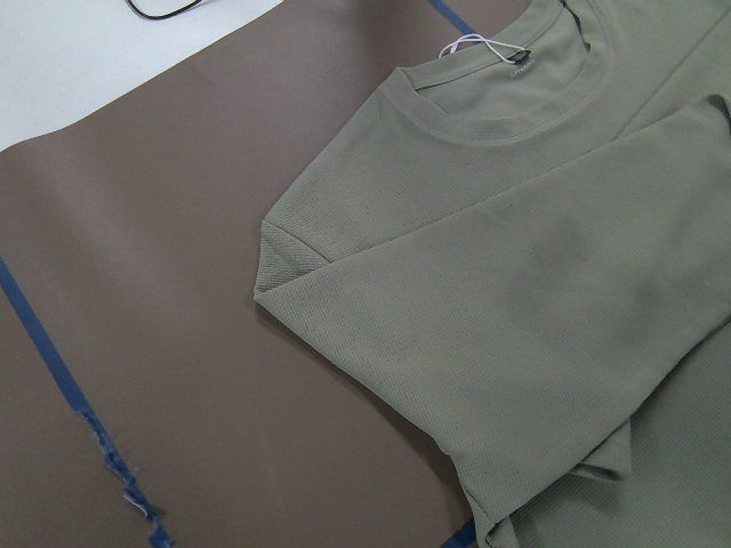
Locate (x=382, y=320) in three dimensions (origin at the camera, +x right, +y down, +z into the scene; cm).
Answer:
(1.0, 2.8, 34.7)

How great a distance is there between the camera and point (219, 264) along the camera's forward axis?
0.363 metres

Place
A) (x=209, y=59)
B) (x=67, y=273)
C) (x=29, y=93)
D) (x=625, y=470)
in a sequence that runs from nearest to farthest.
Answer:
(x=625, y=470)
(x=67, y=273)
(x=209, y=59)
(x=29, y=93)

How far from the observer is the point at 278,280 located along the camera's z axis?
1.179ft

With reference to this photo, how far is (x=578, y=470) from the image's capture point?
0.303 meters

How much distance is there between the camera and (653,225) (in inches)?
14.43

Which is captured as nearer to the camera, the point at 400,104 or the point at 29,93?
the point at 400,104

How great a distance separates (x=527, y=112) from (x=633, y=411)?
230 millimetres

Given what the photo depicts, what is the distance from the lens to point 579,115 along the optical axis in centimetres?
40.8

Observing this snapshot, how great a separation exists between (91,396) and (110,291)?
0.070 m

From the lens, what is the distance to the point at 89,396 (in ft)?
1.086

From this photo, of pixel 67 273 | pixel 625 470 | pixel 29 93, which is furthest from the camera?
pixel 29 93

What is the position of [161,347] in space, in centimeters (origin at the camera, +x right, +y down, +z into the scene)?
(-13.2, 4.6, 34.2)

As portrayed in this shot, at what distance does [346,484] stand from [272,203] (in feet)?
0.642

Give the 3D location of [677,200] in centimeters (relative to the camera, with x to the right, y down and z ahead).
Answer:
(22.0, -5.4, 37.4)

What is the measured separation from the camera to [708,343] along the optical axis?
1.121 feet

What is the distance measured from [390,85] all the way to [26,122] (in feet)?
1.248

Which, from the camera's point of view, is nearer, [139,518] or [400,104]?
[139,518]

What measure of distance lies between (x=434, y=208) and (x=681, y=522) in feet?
0.799

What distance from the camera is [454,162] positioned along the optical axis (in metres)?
0.393

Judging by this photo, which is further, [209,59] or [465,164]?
[209,59]

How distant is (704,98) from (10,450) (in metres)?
0.530

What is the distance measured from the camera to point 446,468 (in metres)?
0.317
